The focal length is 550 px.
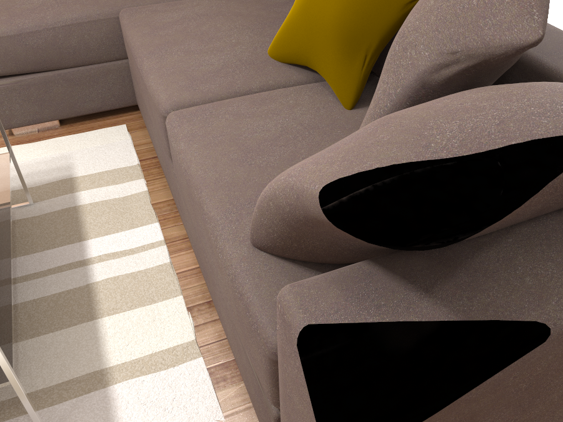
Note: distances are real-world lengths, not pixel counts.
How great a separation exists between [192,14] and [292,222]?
1.64 metres

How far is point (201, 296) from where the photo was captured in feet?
6.30

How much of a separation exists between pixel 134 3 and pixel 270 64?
0.95 metres

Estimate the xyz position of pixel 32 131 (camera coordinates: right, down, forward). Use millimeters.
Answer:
(-1234, -394, 2773)

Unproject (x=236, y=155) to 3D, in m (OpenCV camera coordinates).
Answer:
(-0.13, -0.16, 1.57)

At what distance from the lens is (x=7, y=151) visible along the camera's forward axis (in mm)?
2622

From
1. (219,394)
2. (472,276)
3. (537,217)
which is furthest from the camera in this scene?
(219,394)

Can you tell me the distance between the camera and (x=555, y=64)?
5.07ft

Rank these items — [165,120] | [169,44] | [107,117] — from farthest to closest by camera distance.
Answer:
[107,117], [169,44], [165,120]

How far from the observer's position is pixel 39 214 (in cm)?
226

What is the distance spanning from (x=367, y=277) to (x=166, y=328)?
1.05 metres

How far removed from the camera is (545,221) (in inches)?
40.8

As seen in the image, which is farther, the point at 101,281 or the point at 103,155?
the point at 103,155

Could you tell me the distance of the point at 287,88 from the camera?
1.90 meters

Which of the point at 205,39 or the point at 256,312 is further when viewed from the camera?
the point at 205,39

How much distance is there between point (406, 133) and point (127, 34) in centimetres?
176

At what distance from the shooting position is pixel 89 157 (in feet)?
8.48

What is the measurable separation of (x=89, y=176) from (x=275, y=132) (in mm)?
1167

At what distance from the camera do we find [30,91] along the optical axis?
262 centimetres

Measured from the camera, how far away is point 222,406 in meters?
1.60

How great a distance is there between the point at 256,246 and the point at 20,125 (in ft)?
6.31

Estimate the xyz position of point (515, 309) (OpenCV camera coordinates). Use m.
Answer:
(0.37, 0.16, 0.88)

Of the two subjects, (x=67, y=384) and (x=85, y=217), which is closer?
(x=67, y=384)
